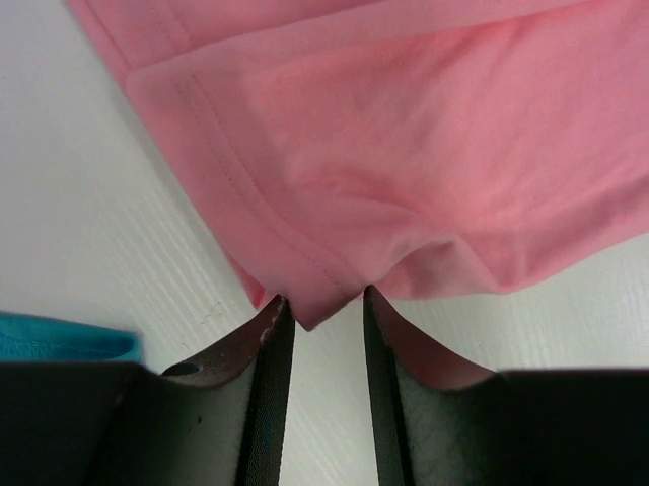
Checking: how far is the surface at (x=375, y=173) from my camera right now in m? Leave out the unit. -> 0.152
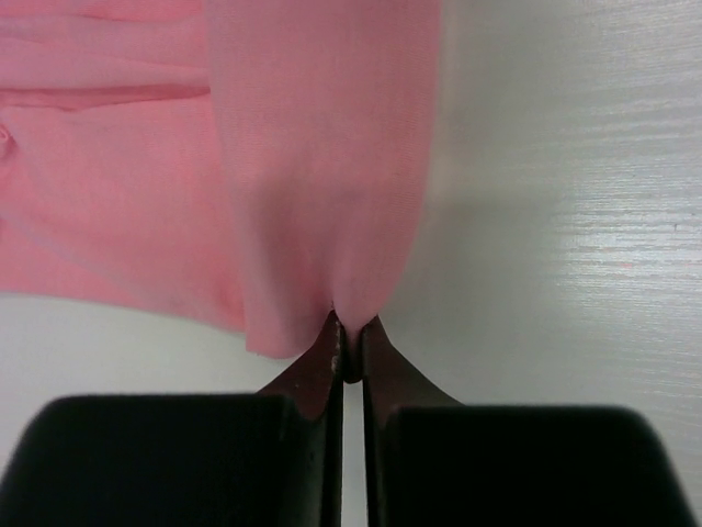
Checking: how far is the surface at (x=316, y=452) from my camera right now in m? Leave out the unit. -> 0.048
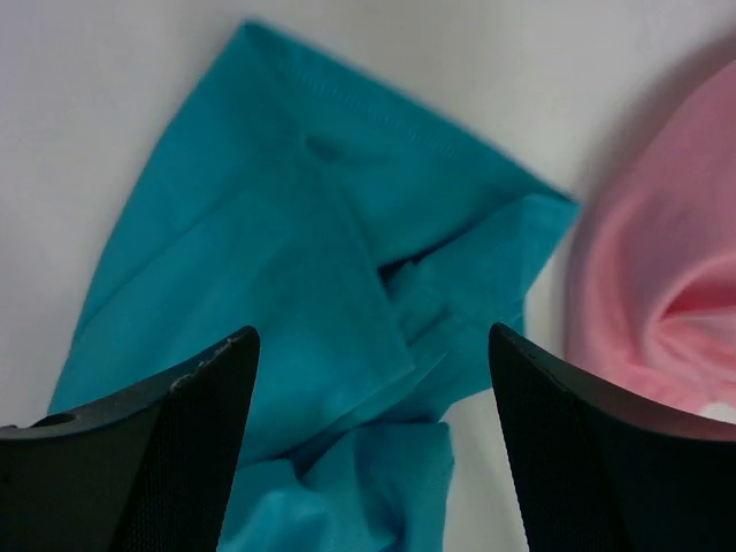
Checking: how far is the surface at (x=490, y=200) from my camera right now in m? Leave out the unit. -> 0.215
